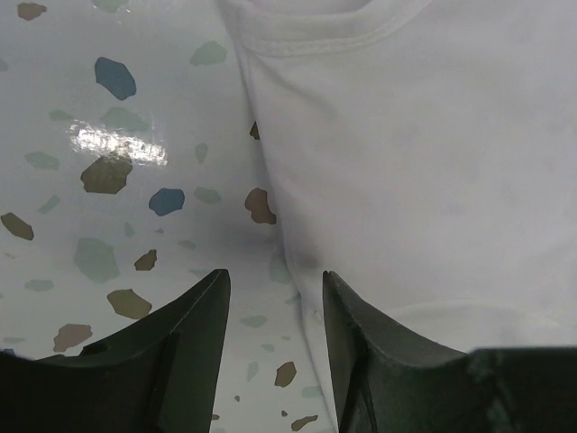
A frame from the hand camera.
**find the forward offset of the white t-shirt at column 417, row 119 from the fingertips along the approach axis
In inches, please.**
2.2 in.

**Give the horizontal offset in the image from the fingertips to the white t-shirt at column 417, row 119. In inches, please.**
2.5 in right.

